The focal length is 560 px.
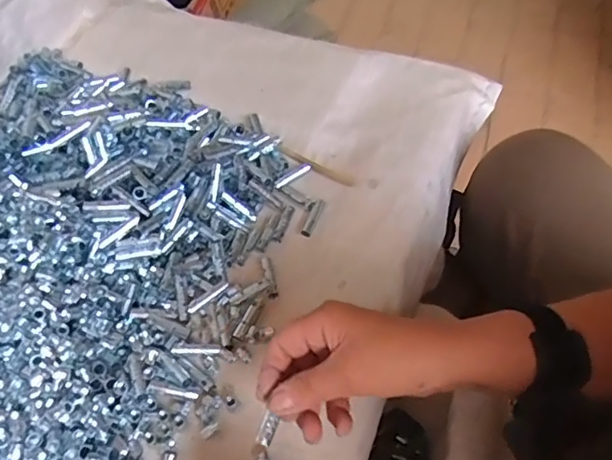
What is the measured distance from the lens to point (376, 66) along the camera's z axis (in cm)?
65.8

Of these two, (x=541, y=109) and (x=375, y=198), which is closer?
(x=375, y=198)

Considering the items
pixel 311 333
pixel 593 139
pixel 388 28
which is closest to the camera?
pixel 311 333

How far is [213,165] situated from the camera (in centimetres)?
56.4

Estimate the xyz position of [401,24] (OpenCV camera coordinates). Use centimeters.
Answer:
(29.8, -64.2, 175.2)

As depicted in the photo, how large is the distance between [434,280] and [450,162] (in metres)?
0.137

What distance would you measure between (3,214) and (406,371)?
0.364 metres

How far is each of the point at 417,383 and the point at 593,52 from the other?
4.545ft

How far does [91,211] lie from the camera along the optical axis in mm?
514

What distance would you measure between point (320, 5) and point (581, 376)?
1567 millimetres

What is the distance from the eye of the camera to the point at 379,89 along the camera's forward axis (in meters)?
0.643

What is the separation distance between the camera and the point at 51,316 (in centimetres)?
46.0

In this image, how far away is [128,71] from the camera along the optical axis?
0.681m

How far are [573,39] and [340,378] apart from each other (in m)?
1.423

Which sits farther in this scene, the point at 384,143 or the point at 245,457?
the point at 384,143

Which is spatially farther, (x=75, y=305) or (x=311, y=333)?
(x=75, y=305)

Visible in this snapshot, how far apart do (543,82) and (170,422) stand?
1310mm

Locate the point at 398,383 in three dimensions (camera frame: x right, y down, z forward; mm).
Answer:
(61, 101, 369)

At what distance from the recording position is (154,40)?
0.722 meters

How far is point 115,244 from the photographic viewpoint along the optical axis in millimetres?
515

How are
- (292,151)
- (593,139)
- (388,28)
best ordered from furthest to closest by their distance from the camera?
1. (388,28)
2. (593,139)
3. (292,151)

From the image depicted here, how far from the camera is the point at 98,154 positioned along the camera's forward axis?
1.811 ft

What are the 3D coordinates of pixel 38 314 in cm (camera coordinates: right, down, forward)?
(-21.8, 6.8, 45.6)
